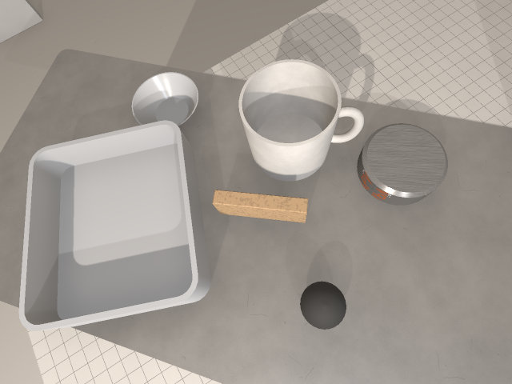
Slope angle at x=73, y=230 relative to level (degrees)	0
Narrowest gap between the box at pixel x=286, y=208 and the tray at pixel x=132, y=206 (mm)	21
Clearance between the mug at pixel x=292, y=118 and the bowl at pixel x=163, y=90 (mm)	71
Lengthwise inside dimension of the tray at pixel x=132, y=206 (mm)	184
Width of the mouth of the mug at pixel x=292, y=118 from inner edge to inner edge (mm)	89
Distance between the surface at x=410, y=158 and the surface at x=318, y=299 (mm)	171
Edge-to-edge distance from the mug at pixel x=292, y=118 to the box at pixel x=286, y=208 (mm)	31
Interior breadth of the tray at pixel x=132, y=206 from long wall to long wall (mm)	164
